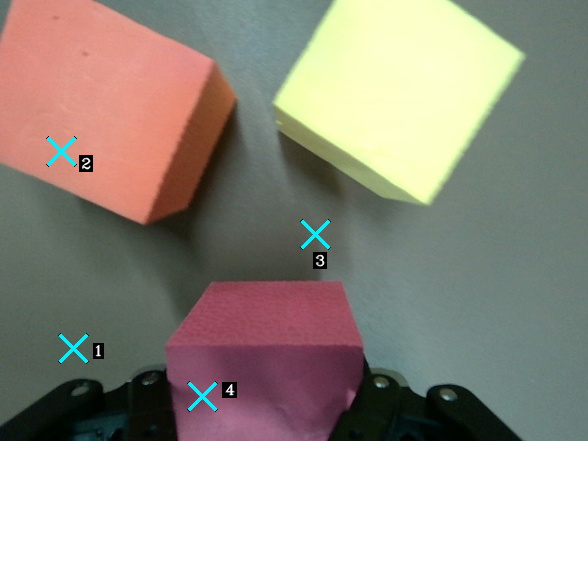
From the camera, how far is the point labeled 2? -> Approx. 4.5 inches
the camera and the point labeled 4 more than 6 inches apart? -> No
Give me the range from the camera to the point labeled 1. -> Approx. 7.3 inches
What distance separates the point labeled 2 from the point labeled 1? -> Approx. 4.8 inches
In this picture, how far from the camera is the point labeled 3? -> Approx. 7.2 inches
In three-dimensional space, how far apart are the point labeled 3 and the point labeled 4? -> Approx. 3.7 inches
